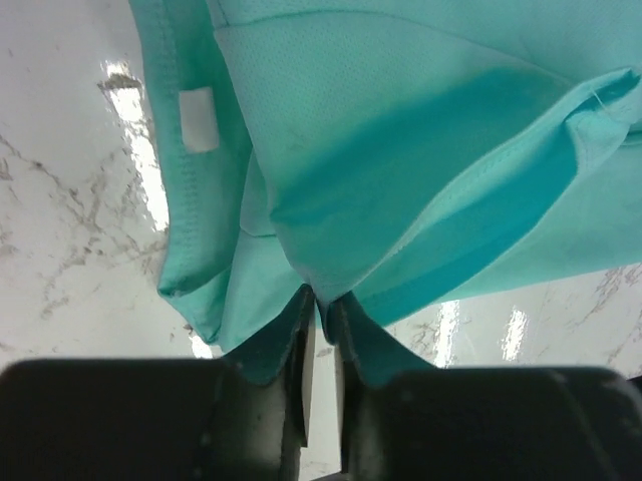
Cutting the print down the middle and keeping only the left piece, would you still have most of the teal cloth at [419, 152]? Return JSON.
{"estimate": "no"}
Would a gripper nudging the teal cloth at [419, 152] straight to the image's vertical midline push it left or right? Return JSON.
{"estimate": "left"}
